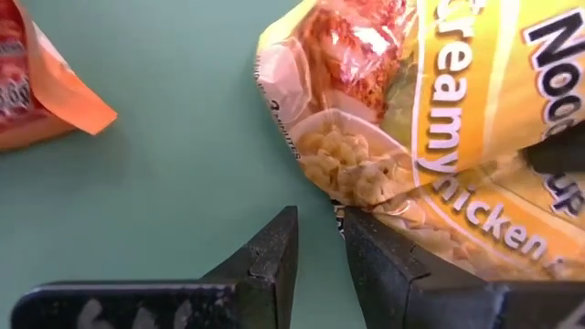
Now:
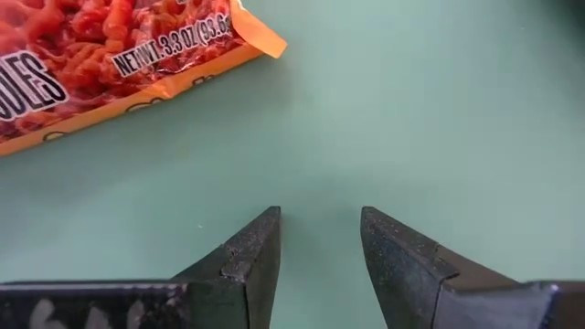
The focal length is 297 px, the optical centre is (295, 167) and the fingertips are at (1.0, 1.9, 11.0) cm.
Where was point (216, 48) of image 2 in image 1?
[6, 121]
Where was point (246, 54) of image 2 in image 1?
[54, 127]
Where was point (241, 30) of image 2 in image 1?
[47, 99]
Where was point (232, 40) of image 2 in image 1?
[33, 111]
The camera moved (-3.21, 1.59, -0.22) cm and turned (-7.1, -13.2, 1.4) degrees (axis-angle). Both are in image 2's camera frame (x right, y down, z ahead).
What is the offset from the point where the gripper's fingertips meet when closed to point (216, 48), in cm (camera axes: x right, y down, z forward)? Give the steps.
Same point in image 1: (6, 121)
Lens distortion: small
Corrected for the turn = (6, 121) rotated by (7.1, 13.2, -1.4) degrees = (111, 99)
Disparity in x = 111 - 216 = -105 px
Pixels from centre = 111 - 295 = -184 px
Depth = (focal length * move right - pixels from centre * move ahead) / disparity = (297 * (-3.21) - (-184) * (-0.22)) / (-105) = (-953.37 - 40.48) / (-105) = -993.85 / (-105) = 9.5 cm
Right of the camera = (x - centre x) * depth / focal length = (216 - 295) * 9.5 / 297 = -2.5 cm
Down from the camera = (y - centre y) * depth / focal length = (48 - 167) * 9.5 / 297 = -3.8 cm
From the fingertips = (right, down, depth) - fingertips = (-2.5, -3.8, 9.5) - (1.0, 1.9, 11.0) = (-3.5, -5.7, -1.5) cm
Between the fingers? no
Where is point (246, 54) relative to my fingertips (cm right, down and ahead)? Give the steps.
Same point in image 1: (54, 127)
Lens distortion: small
Corrected for the turn = (54, 127) rotated by (7.1, 13.2, -1.4) degrees = (146, 101)
Disparity in x = 146 - 246 = -100 px
Pixels from centre = 146 - 295 = -149 px
Depth = (focal length * move right - pixels from centre * move ahead) / disparity = (297 * (-3.21) - (-149) * (-0.22)) / (-100) = (-953.37 - 32.78) / (-100) = -986.15 / (-100) = 9.9 cm
Right of the camera = (x - centre x) * depth / focal length = (246 - 295) * 9.9 / 297 = -1.6 cm
Down from the camera = (y - centre y) * depth / focal length = (54 - 167) * 9.9 / 297 = -3.8 cm
From the fingertips = (right, down, depth) - fingertips = (-1.6, -3.8, 9.9) - (1.0, 1.9, 11.0) = (-2.6, -5.7, -1.1) cm
Between the fingers? no
